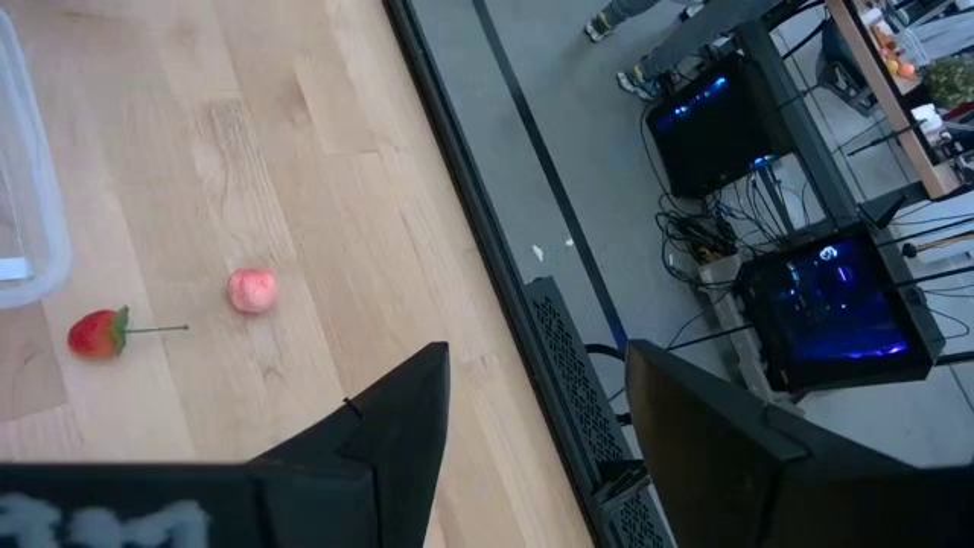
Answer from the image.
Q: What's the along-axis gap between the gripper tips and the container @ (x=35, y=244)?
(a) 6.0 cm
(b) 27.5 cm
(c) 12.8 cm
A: c
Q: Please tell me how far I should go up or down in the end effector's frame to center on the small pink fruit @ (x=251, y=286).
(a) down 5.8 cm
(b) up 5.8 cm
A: a
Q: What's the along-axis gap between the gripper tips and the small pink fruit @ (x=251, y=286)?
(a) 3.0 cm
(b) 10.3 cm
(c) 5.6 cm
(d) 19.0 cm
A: d
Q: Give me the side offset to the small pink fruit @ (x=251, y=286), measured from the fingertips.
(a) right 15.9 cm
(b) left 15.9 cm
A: b
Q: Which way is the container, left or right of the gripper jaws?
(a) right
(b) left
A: b
